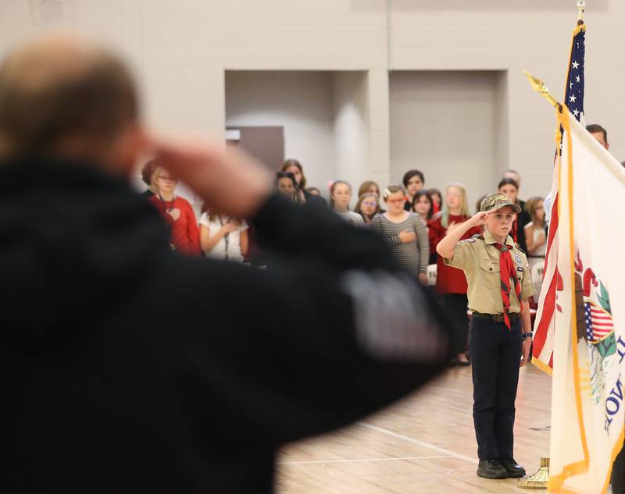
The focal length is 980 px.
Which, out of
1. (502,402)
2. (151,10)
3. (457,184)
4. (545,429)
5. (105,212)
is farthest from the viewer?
(151,10)

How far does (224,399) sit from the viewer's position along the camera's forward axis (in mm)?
1094

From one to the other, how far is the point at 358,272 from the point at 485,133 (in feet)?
40.0

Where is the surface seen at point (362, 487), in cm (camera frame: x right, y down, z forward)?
(26, 127, 517)

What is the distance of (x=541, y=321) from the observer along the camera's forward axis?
5156mm

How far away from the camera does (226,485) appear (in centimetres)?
113

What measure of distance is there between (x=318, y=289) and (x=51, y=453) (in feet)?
1.12

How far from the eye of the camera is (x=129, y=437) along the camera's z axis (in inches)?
42.1

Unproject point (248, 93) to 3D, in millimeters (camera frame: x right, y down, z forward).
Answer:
(-836, -1996, 12719)

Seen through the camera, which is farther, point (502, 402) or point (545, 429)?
point (545, 429)

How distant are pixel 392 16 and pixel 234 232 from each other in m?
6.18

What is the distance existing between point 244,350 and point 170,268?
0.41 feet

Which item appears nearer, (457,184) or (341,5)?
(457,184)

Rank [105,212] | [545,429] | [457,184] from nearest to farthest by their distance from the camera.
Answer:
[105,212], [545,429], [457,184]

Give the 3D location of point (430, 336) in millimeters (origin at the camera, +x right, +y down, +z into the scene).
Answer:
(138, 105, 1149)

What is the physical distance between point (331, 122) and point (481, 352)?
8071 millimetres

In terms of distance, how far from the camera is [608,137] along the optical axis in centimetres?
1266

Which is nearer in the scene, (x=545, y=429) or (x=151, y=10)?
(x=545, y=429)

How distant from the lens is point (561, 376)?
464cm

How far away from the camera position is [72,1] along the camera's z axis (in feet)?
38.0

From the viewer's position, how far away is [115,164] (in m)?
1.11

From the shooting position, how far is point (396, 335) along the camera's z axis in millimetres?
1123

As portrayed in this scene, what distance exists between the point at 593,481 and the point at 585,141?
1.59m
